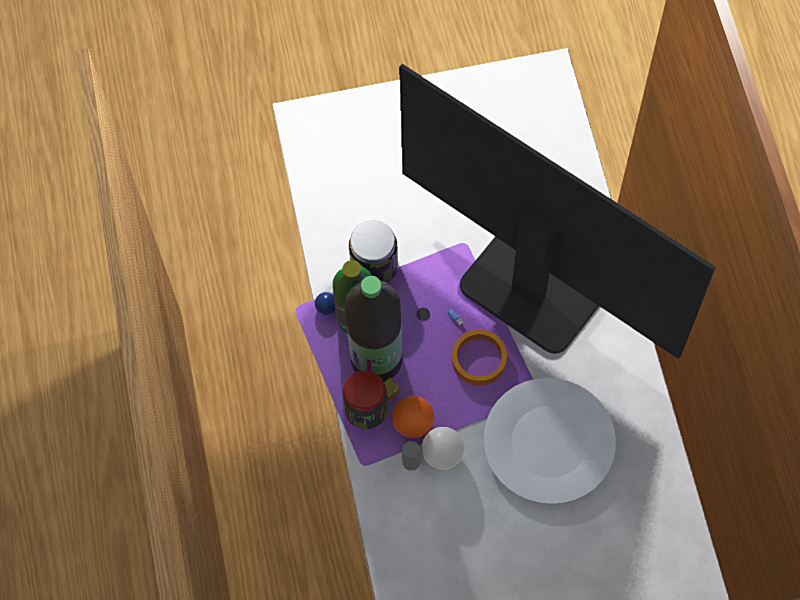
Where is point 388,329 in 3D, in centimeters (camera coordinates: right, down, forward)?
(-1.8, 4.6, 255.8)

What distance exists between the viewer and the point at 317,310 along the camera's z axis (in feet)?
9.151

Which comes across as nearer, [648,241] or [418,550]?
[648,241]

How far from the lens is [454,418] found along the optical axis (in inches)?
107.50

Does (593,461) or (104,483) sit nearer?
(593,461)

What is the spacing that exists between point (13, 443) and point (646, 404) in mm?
1579

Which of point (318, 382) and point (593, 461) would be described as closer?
point (593, 461)

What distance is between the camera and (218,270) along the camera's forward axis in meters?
3.814

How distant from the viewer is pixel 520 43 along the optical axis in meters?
4.048

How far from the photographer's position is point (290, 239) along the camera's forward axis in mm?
3843

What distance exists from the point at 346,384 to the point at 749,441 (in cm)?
80.7

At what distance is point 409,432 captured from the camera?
267.4cm

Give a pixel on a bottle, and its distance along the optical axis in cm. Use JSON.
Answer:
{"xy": [374, 327], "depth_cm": 253.9}

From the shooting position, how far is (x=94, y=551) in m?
3.552

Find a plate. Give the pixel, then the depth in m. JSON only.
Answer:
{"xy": [549, 440], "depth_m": 2.708}

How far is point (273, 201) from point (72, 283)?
1.668 ft

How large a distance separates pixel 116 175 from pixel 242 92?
1.262 m

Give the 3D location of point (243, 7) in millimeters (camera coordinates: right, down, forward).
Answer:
(-393, -735, 4101)

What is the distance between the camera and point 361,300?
251.5 cm
